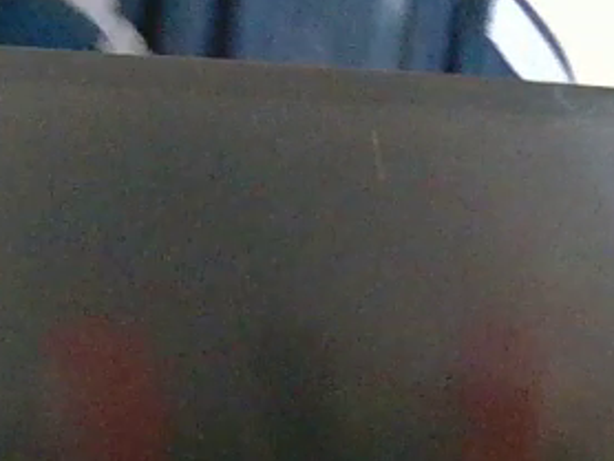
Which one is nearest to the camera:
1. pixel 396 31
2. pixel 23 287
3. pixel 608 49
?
pixel 23 287

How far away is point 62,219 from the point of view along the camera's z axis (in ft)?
0.20

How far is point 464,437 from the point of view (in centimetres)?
6.2

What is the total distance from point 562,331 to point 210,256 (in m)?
0.03

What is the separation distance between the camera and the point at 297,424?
6.1 centimetres

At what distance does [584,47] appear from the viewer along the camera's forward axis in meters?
0.47

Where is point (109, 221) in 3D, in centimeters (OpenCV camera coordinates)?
(-1.4, -0.1, 6.0)

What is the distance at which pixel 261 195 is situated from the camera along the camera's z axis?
61mm

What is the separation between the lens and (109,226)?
6.0 cm

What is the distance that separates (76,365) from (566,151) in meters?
0.04

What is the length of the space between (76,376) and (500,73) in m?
0.32

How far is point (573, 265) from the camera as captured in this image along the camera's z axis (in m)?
0.06

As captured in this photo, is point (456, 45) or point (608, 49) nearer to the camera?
point (456, 45)

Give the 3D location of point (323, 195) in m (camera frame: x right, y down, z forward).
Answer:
(0.001, -0.002, 0.061)

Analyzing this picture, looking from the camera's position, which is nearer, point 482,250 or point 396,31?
point 482,250

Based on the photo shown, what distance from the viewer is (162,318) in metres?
0.06

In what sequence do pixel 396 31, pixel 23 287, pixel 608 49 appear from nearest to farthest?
pixel 23 287 → pixel 396 31 → pixel 608 49

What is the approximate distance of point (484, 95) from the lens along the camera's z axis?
0.207 ft

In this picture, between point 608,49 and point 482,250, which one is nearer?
point 482,250

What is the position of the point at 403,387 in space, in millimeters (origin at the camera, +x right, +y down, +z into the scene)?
(7, 11, 62)
